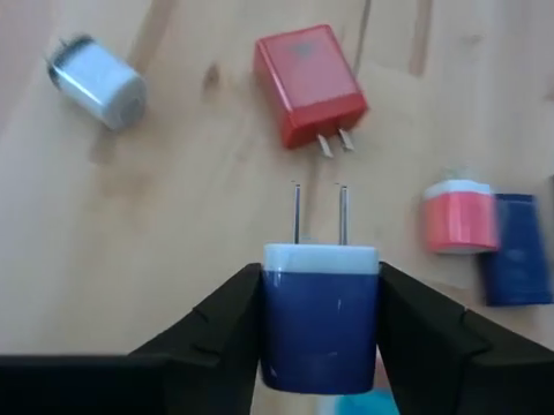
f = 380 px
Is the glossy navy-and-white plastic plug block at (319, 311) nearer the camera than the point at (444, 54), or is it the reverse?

The glossy navy-and-white plastic plug block at (319, 311) is nearer the lens.

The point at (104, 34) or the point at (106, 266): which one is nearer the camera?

The point at (106, 266) is closest.

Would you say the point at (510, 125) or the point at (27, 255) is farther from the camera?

I think the point at (510, 125).

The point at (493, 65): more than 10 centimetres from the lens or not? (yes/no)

Yes.

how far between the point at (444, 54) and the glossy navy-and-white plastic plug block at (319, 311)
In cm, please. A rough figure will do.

About 23 centimetres apart.

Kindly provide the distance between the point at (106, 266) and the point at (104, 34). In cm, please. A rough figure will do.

approx 13 centimetres

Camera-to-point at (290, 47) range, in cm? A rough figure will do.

Roughly 20 centimetres from the viewpoint.

